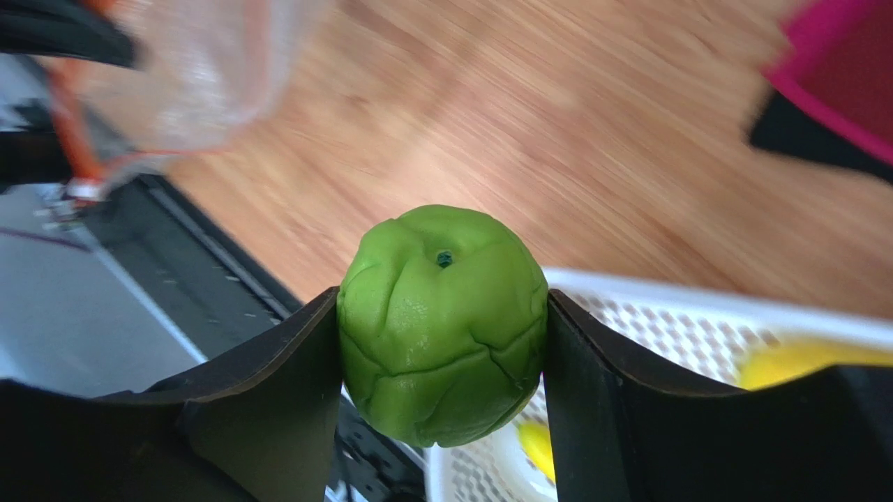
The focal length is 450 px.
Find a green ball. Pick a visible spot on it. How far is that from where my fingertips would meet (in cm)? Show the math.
Where the fingertips would meet: at (438, 301), depth: about 14.9 cm
Green ball: at (440, 346), depth: about 11.0 cm
Forward = object depth - fingertip depth = 11.0 - 14.9 = -3.9 cm
Right of the fingertips: about 0.1 cm
Down from the fingertips: about 0.7 cm
Distance = sqrt(forward^2 + right^2 + down^2) = sqrt((-3.9)^2 + 0.1^2 + 0.7^2) = 4.0 cm
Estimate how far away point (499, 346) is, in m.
0.114
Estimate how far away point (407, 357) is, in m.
0.111
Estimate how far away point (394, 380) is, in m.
0.114
